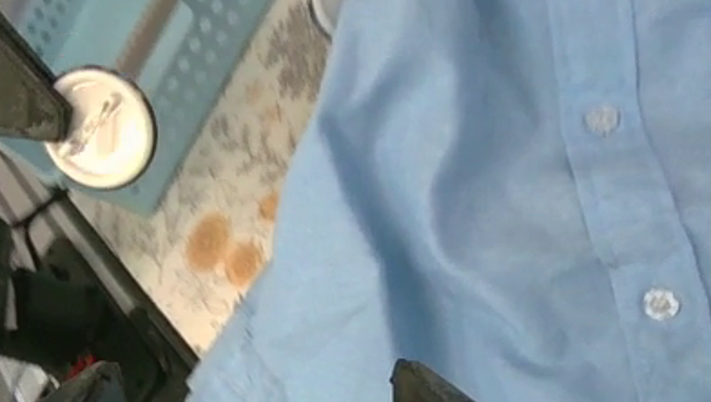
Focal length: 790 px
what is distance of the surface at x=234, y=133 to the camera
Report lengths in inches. 20.6 inches
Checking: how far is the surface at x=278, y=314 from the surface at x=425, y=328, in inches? 2.6 inches
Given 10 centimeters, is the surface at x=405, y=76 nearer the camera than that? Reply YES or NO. NO
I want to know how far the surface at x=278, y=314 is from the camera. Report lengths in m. 0.332 meters
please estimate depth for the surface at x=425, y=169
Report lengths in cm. 29.4 centimeters
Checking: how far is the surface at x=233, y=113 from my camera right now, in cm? 53.3 centimeters
